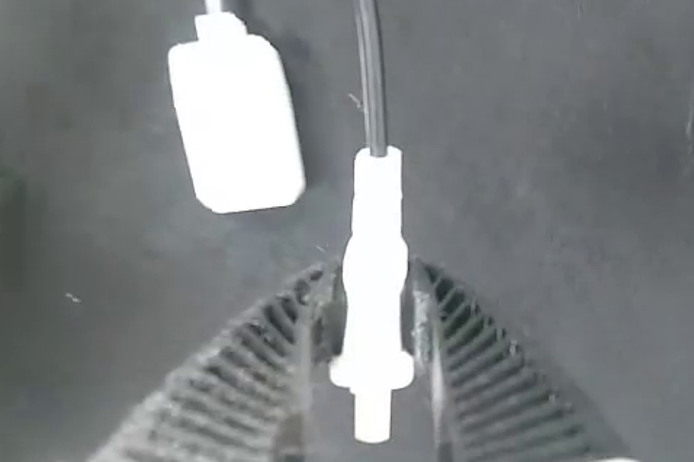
End to end, the white plug near (233, 99) spans about 6.4 cm.
The real width of the white plug near (233, 99) is roughly 3.4 cm.
